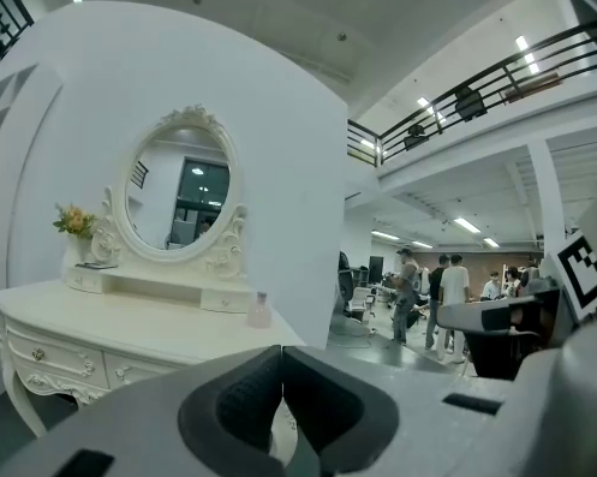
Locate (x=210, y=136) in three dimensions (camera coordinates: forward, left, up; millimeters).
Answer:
(711, 377, 468)

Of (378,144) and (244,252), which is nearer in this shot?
(244,252)

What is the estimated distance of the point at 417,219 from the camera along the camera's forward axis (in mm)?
4087

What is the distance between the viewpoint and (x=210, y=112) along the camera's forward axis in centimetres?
67.2

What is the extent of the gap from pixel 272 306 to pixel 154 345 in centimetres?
54.3

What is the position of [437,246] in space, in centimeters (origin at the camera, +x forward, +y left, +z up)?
(438.6, -378.5, -14.3)

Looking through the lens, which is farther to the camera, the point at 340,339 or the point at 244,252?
the point at 340,339

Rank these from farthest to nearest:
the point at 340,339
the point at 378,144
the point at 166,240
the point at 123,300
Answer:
the point at 378,144
the point at 340,339
the point at 166,240
the point at 123,300

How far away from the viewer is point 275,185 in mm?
826

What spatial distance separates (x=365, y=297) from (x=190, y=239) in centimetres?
352.8

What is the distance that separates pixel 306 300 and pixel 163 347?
658 millimetres

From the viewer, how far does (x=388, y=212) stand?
3.96 meters

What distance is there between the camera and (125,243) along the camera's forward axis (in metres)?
0.53

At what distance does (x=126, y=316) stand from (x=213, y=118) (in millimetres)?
820

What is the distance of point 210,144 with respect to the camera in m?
0.72

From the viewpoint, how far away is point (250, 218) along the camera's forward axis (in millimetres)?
770

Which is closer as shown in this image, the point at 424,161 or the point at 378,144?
the point at 424,161

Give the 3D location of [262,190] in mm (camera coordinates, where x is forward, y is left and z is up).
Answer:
(799, 159, 219)

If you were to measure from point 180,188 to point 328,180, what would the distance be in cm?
71.0

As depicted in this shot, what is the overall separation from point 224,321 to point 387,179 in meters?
3.34

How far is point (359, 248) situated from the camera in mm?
3808

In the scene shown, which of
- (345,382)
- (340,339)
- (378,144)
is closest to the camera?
(345,382)

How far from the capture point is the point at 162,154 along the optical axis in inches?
25.66
